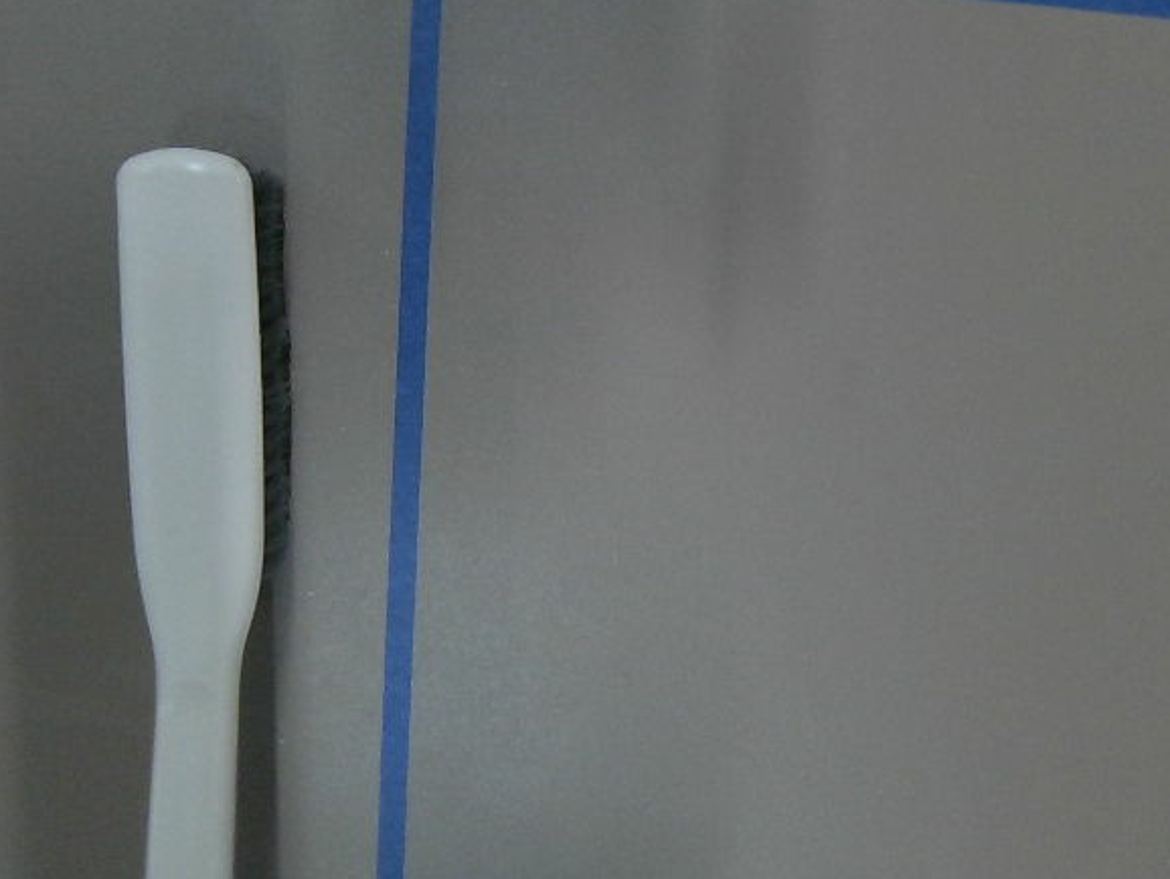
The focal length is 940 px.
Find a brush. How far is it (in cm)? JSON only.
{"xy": [203, 298], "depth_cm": 28.3}
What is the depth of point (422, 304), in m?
0.327
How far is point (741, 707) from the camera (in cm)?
35.3
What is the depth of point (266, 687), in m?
0.336
